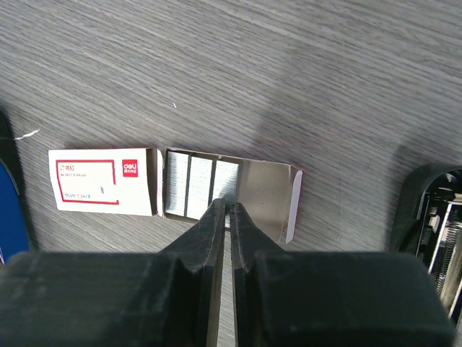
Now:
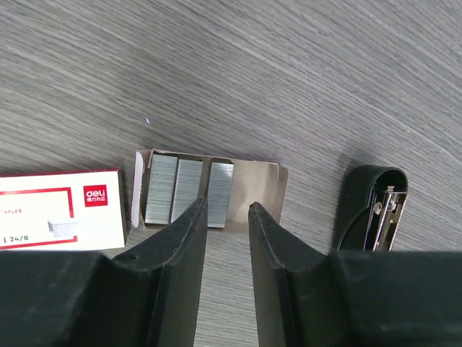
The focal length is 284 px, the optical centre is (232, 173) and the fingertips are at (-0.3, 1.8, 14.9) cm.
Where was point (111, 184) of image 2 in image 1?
[140, 159]
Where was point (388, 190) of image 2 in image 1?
[455, 199]
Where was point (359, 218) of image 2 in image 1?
[412, 233]
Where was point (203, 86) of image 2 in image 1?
[222, 69]
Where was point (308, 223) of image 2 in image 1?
[350, 231]
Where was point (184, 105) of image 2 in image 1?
[205, 90]
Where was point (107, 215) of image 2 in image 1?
[137, 186]
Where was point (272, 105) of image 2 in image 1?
[298, 85]
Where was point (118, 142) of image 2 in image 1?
[153, 124]
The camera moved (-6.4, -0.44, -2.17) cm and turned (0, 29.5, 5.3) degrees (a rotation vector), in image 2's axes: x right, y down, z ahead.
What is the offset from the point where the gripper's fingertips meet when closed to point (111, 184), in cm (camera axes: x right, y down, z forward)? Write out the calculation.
Same point in image 1: (140, 159)
Lens distortion: small
Without the rotation = (140, 159) rotated by (0, -29.5, -5.3) degrees = (-79, 174)
Parallax in x = -79 - 111 = -190 px
Pixels from centre = -79 - 232 = -311 px
Depth = (focal length · move right - pixels from centre · move ahead) / parallax = (284 · (-6.4) - (-311) · (-2.17)) / (-190) = (-1817.6 - 674.87) / (-190) = -2492.47 / (-190) = 13.1 cm
Right of the camera = (x - centre x) · depth / focal length = (111 - 232) · 13.1 / 284 = -5.6 cm
Down from the camera = (y - centre y) · depth / focal length = (184 - 173) · 13.1 / 284 = 0.5 cm
From the fingertips = (right, down, depth) - fingertips = (-5.6, 0.5, 13.1) - (-0.3, 1.8, 14.9) = (-5.3, -1.3, -1.8) cm
If I closed now, would that point be between the fingertips? no
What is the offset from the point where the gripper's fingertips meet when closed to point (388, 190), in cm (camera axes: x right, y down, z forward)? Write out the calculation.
Same point in image 1: (455, 199)
Lens distortion: small
Without the rotation = (455, 199) rotated by (0, -29.5, -5.3) degrees = (276, 183)
Parallax in x = 276 - 388 = -112 px
Pixels from centre = 276 - 232 = 44 px
Depth = (focal length · move right - pixels from centre · move ahead) / parallax = (284 · (-6.4) - 44 · (-2.17)) / (-112) = (-1817.6 - (-95.48)) / (-112) = -1722.12 / (-112) = 15.4 cm
Right of the camera = (x - centre x) · depth / focal length = (388 - 232) · 15.4 / 284 = 8.5 cm
Down from the camera = (y - centre y) · depth / focal length = (190 - 173) · 15.4 / 284 = 0.9 cm
From the fingertips = (right, down, depth) - fingertips = (8.5, 0.9, 15.4) - (-0.3, 1.8, 14.9) = (8.8, -0.9, 0.5) cm
If I closed now, would that point be between the fingertips? no
